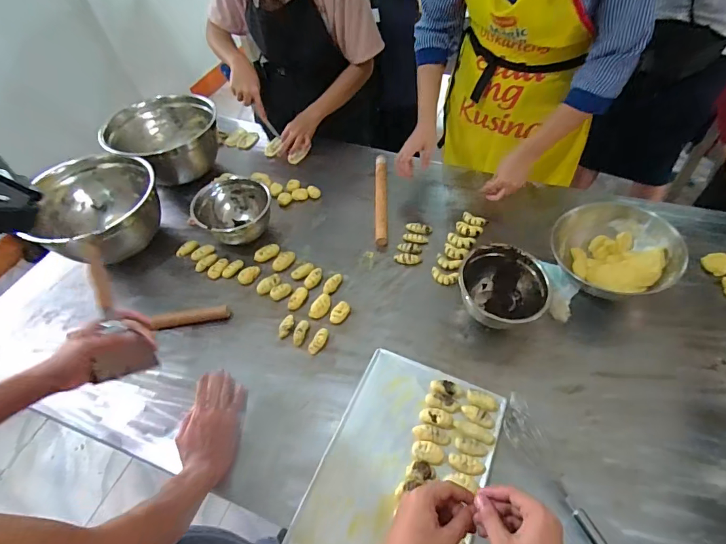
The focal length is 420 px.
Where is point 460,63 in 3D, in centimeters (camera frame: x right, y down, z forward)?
(25.8, -54.5, 107.5)

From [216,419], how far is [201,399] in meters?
0.05

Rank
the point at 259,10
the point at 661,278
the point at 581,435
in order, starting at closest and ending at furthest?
the point at 581,435, the point at 661,278, the point at 259,10

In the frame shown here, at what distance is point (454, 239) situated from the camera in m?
0.94

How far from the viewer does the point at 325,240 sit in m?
1.02

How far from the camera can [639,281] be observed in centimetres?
79.0

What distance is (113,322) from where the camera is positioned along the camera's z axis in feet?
2.17

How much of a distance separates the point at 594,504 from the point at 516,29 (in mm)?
861

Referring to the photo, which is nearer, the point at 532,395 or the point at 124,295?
the point at 532,395

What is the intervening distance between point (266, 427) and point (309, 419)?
76 millimetres

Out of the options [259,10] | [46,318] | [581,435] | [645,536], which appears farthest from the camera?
[259,10]

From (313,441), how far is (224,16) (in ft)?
3.67

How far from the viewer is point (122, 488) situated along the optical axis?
4.863 feet

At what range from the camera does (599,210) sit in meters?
0.83

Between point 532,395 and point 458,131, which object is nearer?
point 532,395

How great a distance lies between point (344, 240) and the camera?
101.6 cm

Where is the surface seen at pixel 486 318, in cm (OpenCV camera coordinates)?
(23.8, 8.8, 78.4)

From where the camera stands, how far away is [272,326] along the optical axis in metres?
0.89

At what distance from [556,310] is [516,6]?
59.1cm

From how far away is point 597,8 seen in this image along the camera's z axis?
746 mm

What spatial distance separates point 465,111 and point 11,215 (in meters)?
0.99

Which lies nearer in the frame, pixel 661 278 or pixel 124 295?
pixel 661 278

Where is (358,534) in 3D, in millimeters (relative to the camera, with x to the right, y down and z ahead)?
(-5, 389, 620)
